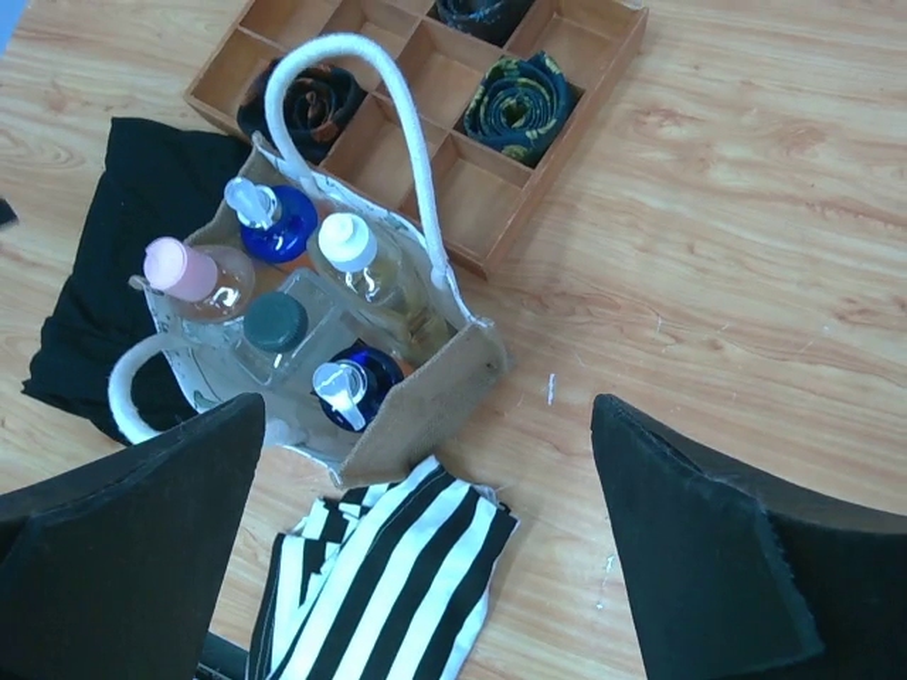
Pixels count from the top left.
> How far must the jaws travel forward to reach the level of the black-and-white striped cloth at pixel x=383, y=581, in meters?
0.052 m
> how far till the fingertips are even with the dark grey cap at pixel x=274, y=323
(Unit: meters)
0.129 m
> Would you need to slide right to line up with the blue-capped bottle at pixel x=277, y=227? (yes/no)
no
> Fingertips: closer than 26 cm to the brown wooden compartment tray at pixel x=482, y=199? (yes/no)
no
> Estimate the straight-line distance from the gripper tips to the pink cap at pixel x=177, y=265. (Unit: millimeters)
226 mm
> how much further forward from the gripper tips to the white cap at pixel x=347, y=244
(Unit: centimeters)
15.9 cm
